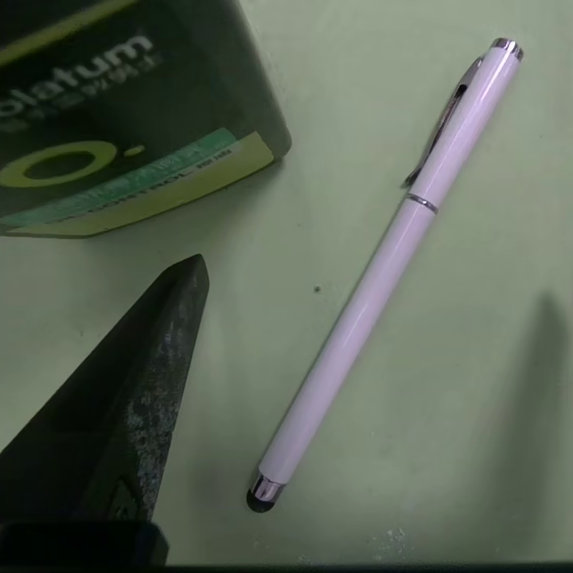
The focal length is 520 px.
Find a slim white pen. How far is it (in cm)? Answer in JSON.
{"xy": [378, 295], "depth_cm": 13.6}
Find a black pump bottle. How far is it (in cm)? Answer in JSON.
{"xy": [53, 118], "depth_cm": 6.0}
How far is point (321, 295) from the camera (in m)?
0.14
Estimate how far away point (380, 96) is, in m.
0.14
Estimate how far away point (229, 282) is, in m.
0.14
